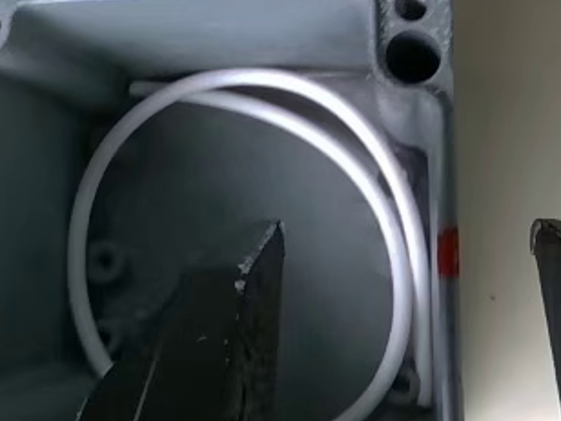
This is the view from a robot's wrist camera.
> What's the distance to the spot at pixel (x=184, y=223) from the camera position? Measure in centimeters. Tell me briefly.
Along the camera's viewing axis, the spot at pixel (x=184, y=223) is 12.6 centimeters out.
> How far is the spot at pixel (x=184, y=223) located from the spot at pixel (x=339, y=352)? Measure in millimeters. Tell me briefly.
Straight-line distance, the spot at pixel (x=184, y=223) to the spot at pixel (x=339, y=352): 35 millimeters.
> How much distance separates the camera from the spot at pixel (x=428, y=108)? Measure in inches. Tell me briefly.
The spot at pixel (x=428, y=108) sits 3.7 inches from the camera.
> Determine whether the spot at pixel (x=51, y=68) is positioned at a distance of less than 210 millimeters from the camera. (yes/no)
yes
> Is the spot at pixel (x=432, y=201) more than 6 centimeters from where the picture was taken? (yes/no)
yes
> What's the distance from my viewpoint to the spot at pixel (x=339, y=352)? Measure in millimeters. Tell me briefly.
Seen from the camera, the spot at pixel (x=339, y=352) lies at a depth of 121 millimeters.
